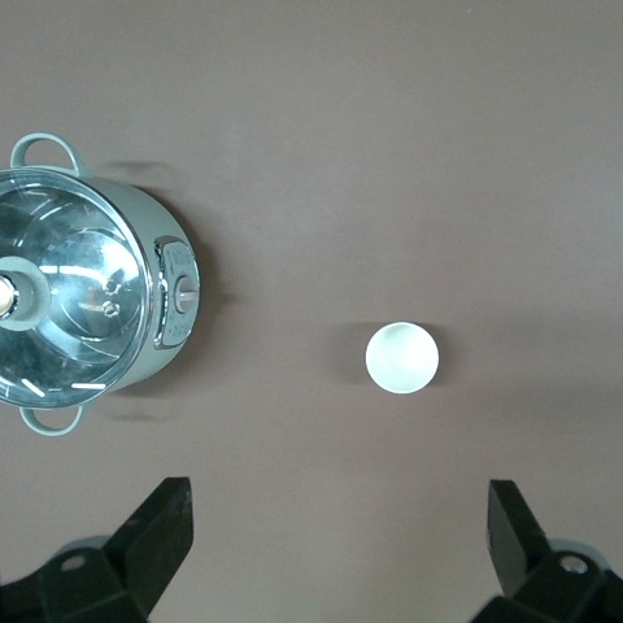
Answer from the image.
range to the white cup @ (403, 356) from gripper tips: 38 cm
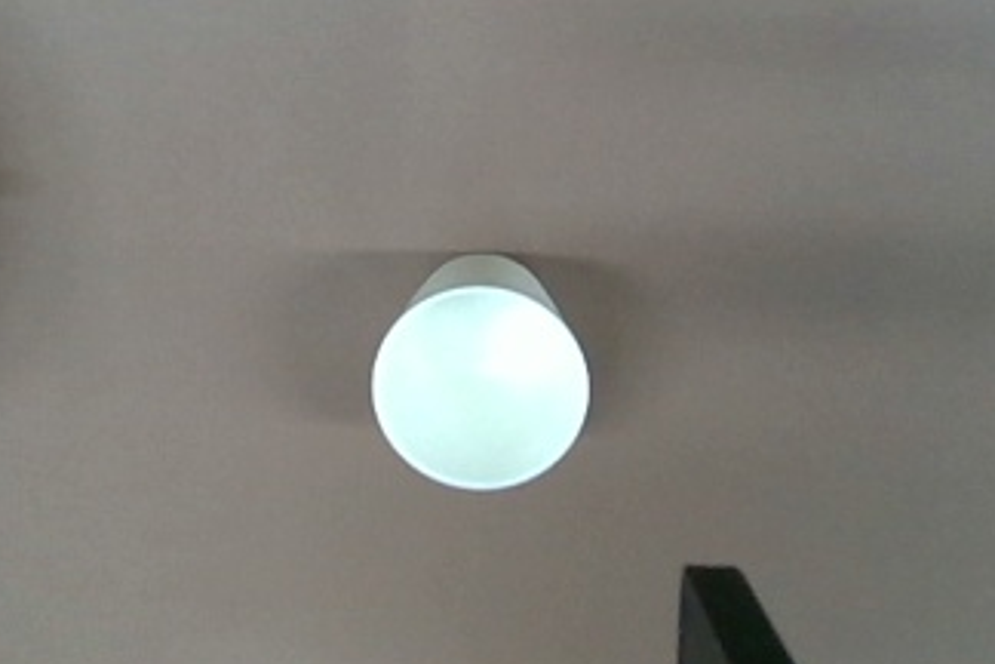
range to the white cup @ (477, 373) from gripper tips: 27 cm
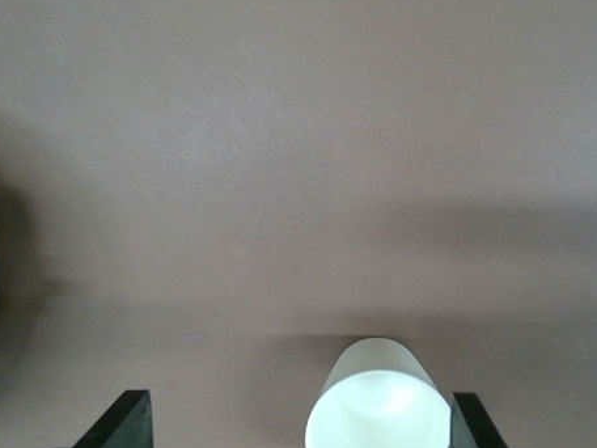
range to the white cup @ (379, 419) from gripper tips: 18 cm
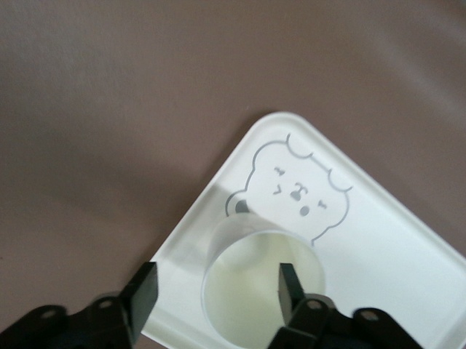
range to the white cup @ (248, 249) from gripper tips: 8 cm
